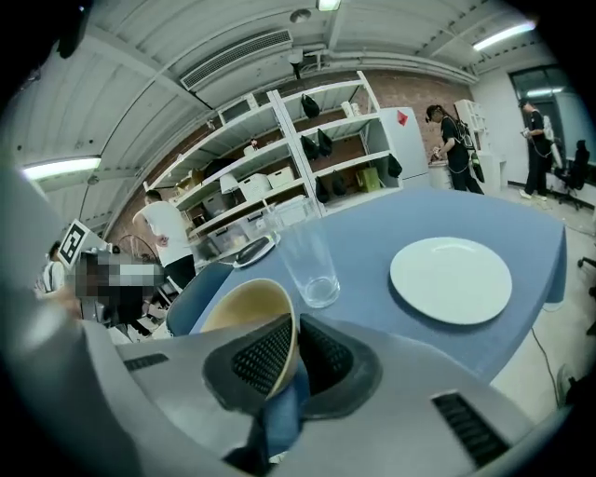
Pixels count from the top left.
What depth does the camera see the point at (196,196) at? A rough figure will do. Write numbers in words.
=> Five feet
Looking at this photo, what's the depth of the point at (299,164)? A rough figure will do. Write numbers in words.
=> Four feet
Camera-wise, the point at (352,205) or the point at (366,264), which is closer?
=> The point at (366,264)
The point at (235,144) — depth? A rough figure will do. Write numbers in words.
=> Five feet
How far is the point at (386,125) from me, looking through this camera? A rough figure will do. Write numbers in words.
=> Three feet
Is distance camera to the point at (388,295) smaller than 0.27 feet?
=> No
